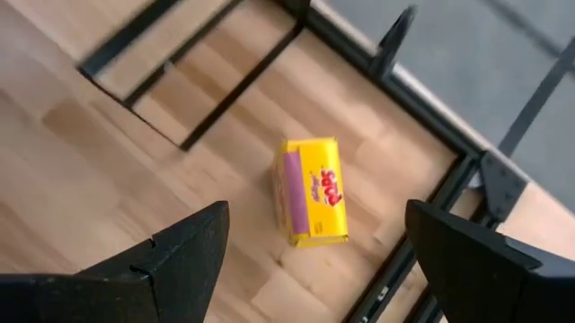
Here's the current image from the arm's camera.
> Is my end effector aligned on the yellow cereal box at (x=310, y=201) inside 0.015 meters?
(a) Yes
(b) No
b
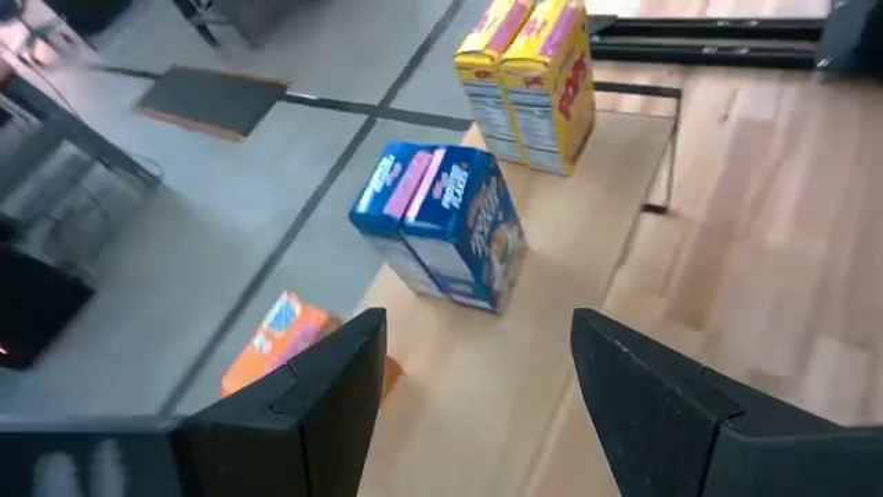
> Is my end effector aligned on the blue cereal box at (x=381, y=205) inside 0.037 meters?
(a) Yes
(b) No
b
